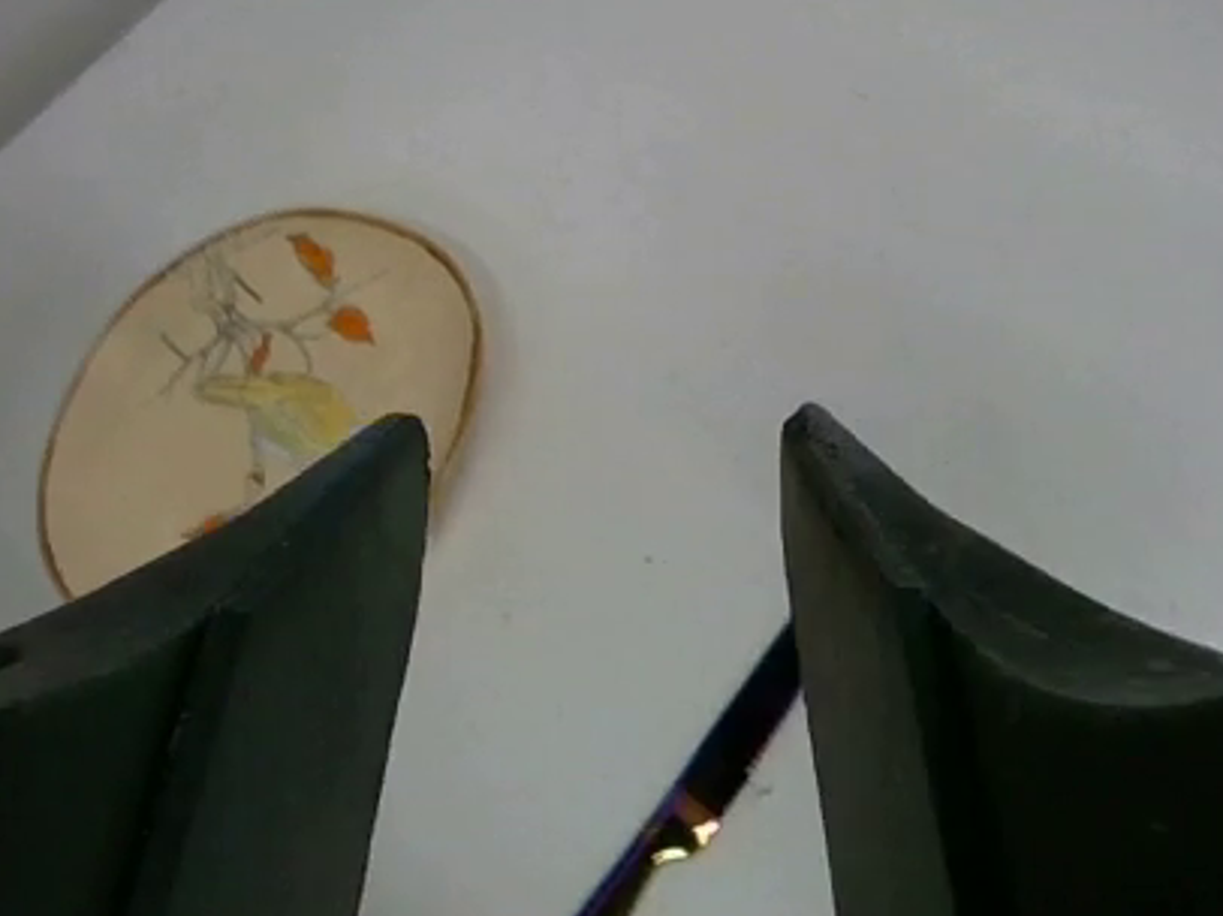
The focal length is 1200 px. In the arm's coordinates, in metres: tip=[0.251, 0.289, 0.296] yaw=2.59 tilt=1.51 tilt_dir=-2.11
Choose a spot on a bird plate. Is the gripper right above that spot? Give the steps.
Bird plate: at (314, 320)
Spot straight below the gripper: (878, 849)
Offset right in the image ≈ -0.214 m
Offset up in the image ≈ 0.223 m
Image right, in the arm's axes = (cos(yaw), sin(yaw)) = (cos(2.59), sin(2.59)) = (-0.852, 0.524)
Image up, in the arm's axes = (-sin(yaw), cos(yaw)) = (-0.524, -0.852)
Move = offset right · image right + offset up · image up = -0.214 · (-0.852, 0.524) + 0.223 · (-0.524, -0.852) = (0.065, -0.302) m
New position = tip + move = (0.251, 0.289) + (0.065, -0.302) = (0.316, -0.013) m
Length of the move = √(0.065² + (-0.302)²) = 0.309 m
Lined up (within 0.02 m)? 0.309 ≥ 0.02, so no
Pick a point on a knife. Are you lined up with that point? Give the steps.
Knife: at (682, 824)
Spot straight below the gripper: (878, 849)
Offset right in the image ≈ -0.061 m
Offset up in the image ≈ 0.011 m
Image right, in the arm's axes = (cos(yaw), sin(yaw)) = (cos(2.59), sin(2.59)) = (-0.852, 0.524)
Image up, in the arm's axes = (-sin(yaw), cos(yaw)) = (-0.524, -0.852)
Move = offset right · image right + offset up · image up = -0.061 · (-0.852, 0.524) + 0.011 · (-0.524, -0.852) = (0.046, -0.041) m
New position = tip + move = (0.251, 0.289) + (0.046, -0.041) = (0.297, 0.248) m
Length of the move = √(0.046² + (-0.041)²) = 0.062 m
Lined up (within 0.02 m)? 0.062 ≥ 0.02, so no
